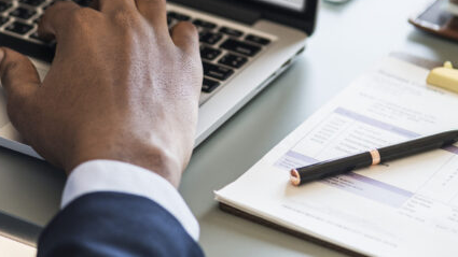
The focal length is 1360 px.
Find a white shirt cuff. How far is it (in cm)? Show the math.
Location: (129, 186)
Edges: (72, 171), (196, 219)
Span in the image = sqrt((196 - 72)^2 + (219 - 171)^2) = 133 px
True span: about 6.8 cm
Distance = focal length * true span / span in the image = 1360 * 6.8 / 133 = 69.5 cm
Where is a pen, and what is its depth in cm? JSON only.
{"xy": [377, 155], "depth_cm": 78.3}
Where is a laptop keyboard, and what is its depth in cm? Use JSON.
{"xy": [28, 10], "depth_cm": 90.5}
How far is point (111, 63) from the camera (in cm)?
76.9
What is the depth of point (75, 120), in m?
0.738
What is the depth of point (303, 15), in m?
0.892
